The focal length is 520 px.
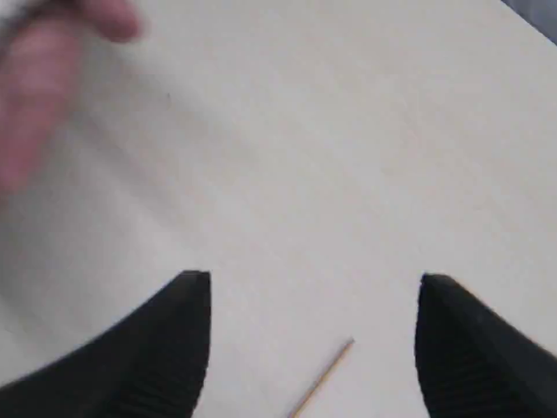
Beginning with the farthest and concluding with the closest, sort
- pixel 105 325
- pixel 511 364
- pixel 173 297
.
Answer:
pixel 105 325 > pixel 173 297 > pixel 511 364

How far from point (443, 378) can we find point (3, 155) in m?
0.179

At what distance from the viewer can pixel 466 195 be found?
373 mm

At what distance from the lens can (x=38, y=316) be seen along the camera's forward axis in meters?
0.306

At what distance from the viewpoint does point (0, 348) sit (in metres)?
0.298

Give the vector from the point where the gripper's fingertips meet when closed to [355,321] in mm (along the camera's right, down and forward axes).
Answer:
(40, 48, 207)

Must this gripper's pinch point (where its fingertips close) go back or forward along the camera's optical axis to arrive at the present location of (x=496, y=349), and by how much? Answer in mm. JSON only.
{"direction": "back", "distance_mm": 39}

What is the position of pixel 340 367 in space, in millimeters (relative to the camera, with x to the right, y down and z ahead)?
(38, 96, 316)

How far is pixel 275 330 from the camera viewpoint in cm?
32.0

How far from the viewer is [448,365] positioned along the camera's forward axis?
97 mm

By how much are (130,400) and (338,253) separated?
0.914 feet

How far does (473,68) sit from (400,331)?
9.08 inches

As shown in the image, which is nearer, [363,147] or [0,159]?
[0,159]

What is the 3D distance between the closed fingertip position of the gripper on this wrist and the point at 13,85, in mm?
158

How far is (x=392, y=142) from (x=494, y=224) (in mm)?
94

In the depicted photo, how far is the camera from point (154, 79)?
0.376 meters

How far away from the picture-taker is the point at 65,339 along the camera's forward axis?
303 mm

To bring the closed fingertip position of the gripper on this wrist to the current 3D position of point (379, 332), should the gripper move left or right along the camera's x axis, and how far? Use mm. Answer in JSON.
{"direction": "right", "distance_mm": 55}

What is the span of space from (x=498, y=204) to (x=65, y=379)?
357mm

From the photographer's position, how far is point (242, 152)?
36.3 centimetres

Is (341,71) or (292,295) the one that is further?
(341,71)

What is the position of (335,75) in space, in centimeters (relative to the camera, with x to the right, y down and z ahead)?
(4.4, -10.4, 39.9)

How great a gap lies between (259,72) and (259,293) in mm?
168

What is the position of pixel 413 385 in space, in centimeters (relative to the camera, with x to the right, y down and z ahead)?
(8.3, 10.8, 31.8)

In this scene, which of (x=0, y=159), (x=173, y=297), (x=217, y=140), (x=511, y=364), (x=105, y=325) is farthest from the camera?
(x=217, y=140)

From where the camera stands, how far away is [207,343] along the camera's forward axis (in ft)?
0.386

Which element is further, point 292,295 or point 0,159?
point 292,295
